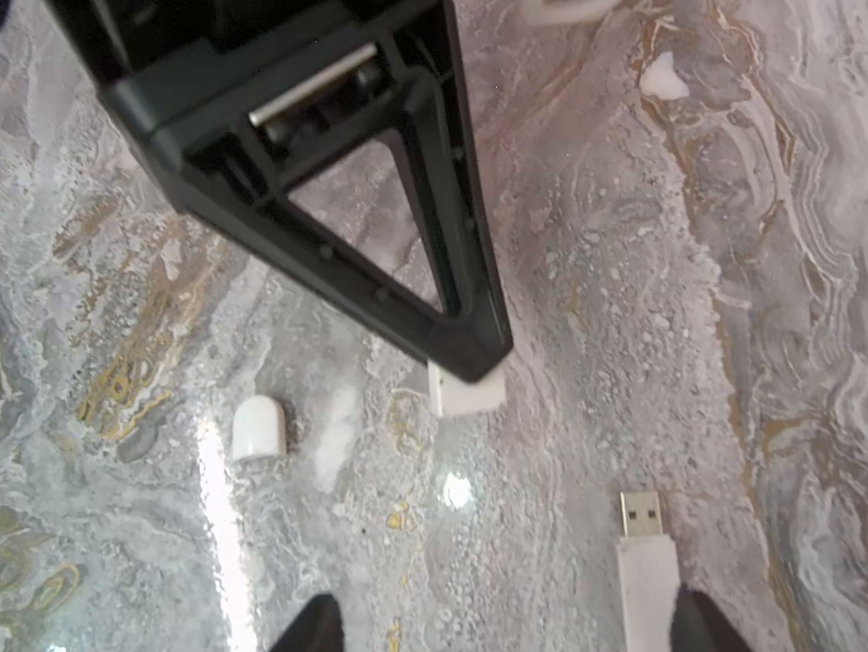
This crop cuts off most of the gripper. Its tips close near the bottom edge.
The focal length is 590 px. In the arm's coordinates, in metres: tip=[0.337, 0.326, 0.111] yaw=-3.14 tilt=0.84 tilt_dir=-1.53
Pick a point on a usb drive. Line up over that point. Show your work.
Usb drive: pixel (650, 576)
Spot straight below the gripper: (517, 587)
Gap right in the image ≈ 0.040 m
Gap up in the image ≈ 0.004 m
Image right, in the arm's axes = (cos(yaw), sin(yaw)) = (cos(-3.14), sin(-3.14)) = (-1.000, -0.002)
Image up, in the arm's axes = (-sin(yaw), cos(yaw)) = (0.002, -1.000)
Move = gap right · image right + gap up · image up = 0.040 · (-1.000, -0.002) + 0.004 · (0.002, -1.000) = (-0.040, -0.004) m
Target = tip + move = (0.337, 0.326) + (-0.040, -0.004) = (0.297, 0.322) m
Distance to move = √((-0.040)² + (-0.004)²) = 0.040 m
Lined up before moving (within 0.02 m)? 0.040 ≥ 0.02, so no
